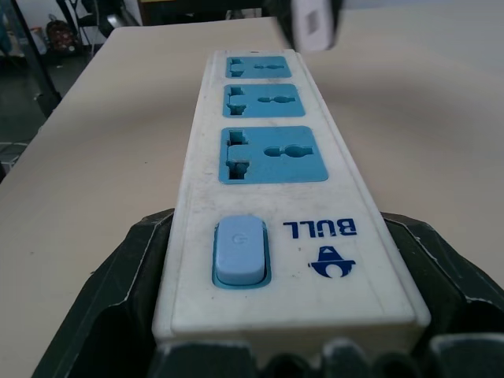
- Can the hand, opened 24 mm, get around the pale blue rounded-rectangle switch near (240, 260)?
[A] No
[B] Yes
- B
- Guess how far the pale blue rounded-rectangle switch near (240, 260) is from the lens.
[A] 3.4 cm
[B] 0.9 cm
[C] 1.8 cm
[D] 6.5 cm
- D
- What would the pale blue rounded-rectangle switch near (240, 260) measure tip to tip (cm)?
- 1.6 cm
